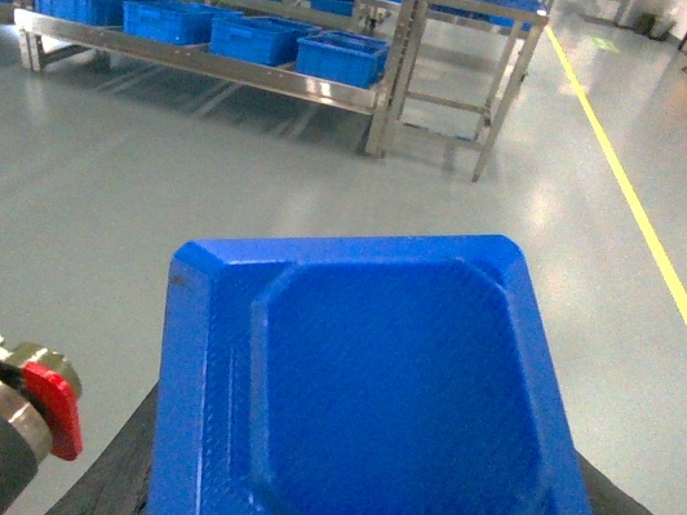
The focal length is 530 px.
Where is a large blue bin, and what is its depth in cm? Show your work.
Pixel: (359, 393)
Edge pixels: (160, 393), (558, 393)
Span in the image = 558 - 160 = 398 px
Real span ≈ 4.8 cm
Depth = focal length * real span / span in the image = 530 * 4.8 / 398 = 6.4 cm
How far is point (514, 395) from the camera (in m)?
0.063
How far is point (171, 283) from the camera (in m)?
0.068
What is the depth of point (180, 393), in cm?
6.2
